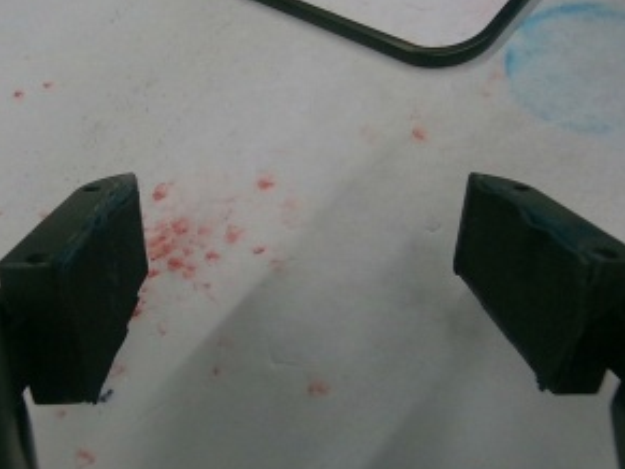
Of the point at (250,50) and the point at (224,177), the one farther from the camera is the point at (250,50).
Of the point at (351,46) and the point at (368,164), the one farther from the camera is the point at (351,46).
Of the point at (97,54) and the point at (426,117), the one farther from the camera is the point at (97,54).
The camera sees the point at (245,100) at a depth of 5.9 inches.
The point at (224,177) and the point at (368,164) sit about 1.7 inches from each other.
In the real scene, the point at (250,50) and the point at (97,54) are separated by 2.4 inches, point to point.
